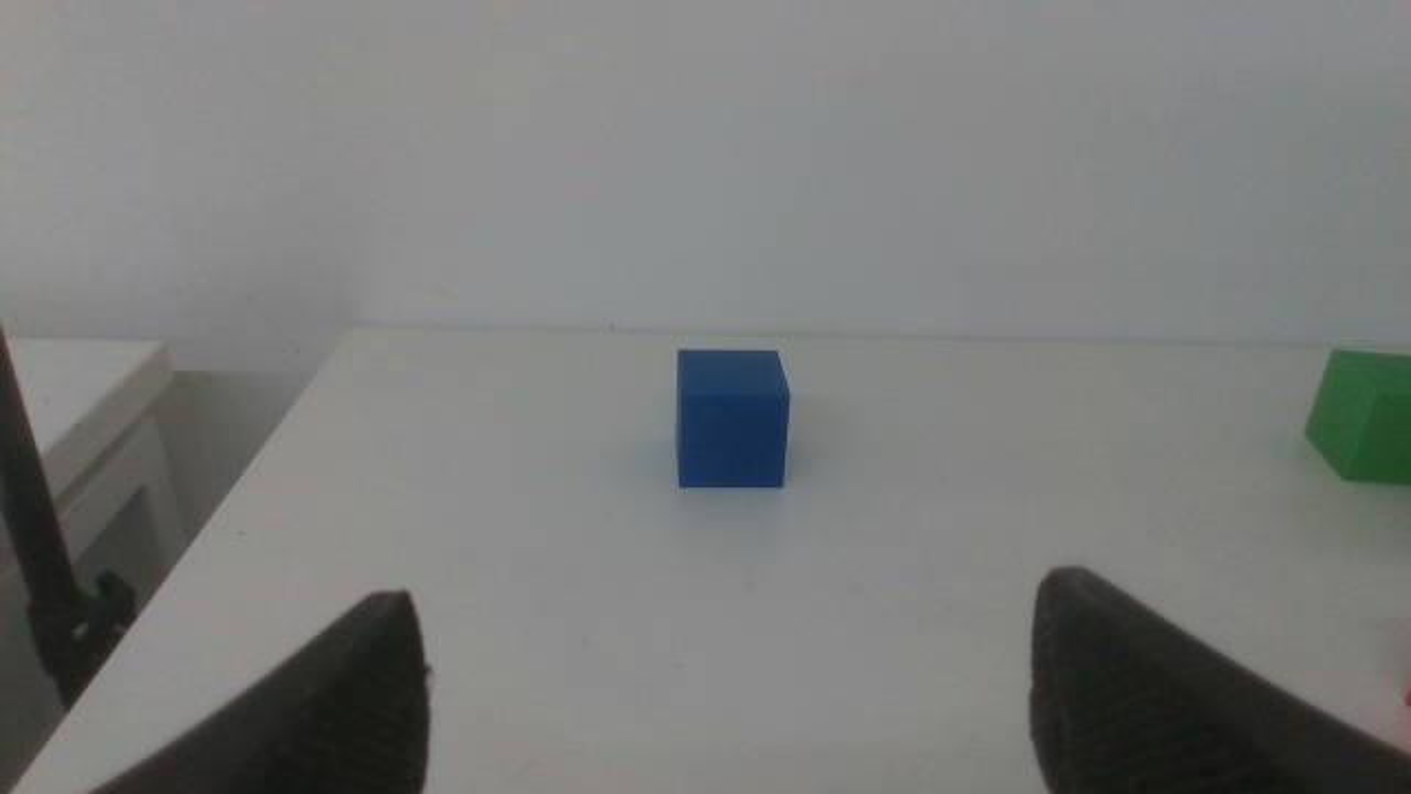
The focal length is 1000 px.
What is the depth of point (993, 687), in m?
0.371
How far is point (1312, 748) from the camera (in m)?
0.077
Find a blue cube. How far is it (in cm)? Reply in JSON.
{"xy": [733, 415], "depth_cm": 46.9}
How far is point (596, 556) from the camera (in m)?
0.439
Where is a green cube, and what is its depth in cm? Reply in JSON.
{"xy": [1363, 413], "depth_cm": 49.4}
